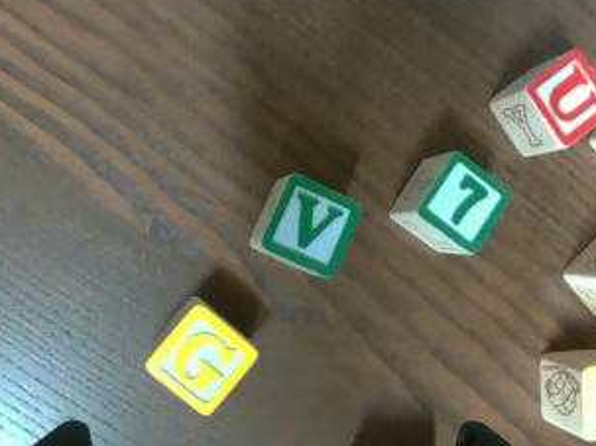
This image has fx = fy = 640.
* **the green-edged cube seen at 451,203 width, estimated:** 1.5 inches.
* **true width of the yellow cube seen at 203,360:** 1.2 inches.
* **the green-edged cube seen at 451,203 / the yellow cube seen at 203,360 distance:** 4.3 inches.
